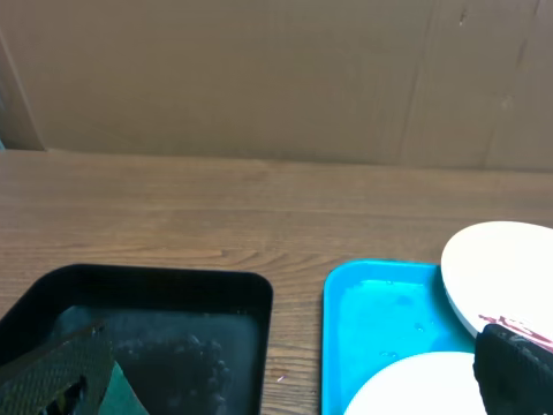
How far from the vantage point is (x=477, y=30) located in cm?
49.3

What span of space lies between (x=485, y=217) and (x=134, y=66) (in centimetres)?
53.8

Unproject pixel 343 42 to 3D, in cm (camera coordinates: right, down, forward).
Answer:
(9.5, -23.0, 51.6)

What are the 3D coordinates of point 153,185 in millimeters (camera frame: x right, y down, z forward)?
(-172, -32, 536)

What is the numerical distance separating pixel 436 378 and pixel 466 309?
0.065 m

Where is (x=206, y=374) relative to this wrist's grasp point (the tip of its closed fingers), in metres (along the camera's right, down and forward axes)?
(-0.054, 0.087, 0.179)

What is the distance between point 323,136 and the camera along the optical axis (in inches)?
23.44

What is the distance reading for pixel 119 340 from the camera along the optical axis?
299mm

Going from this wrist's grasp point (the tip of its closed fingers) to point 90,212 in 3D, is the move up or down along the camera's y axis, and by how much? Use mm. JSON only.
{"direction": "up", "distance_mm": 28}

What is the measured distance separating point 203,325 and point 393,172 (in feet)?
1.313

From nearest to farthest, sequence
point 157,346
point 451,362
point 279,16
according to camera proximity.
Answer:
point 451,362
point 157,346
point 279,16

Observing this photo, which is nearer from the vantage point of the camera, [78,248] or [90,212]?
[78,248]

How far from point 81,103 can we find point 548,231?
2.160 feet

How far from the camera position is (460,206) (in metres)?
0.494

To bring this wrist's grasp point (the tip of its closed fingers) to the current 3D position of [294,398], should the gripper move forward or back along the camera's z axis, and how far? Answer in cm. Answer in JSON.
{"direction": "forward", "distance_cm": 16.5}

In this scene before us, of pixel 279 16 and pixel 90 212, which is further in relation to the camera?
pixel 279 16

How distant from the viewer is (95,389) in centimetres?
8.9

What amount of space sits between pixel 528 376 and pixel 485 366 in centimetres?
1.7

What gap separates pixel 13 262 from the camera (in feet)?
1.270

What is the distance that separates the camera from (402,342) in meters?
0.298

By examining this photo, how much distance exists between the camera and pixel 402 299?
1.116ft

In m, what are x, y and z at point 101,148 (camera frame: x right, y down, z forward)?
(-0.292, -0.100, 0.643)

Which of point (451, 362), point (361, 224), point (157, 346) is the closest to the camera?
point (451, 362)

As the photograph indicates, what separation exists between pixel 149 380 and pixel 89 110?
0.483 m

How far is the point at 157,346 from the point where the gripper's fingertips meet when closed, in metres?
0.234

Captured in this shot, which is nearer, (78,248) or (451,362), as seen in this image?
(451,362)

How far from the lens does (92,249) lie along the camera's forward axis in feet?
1.334
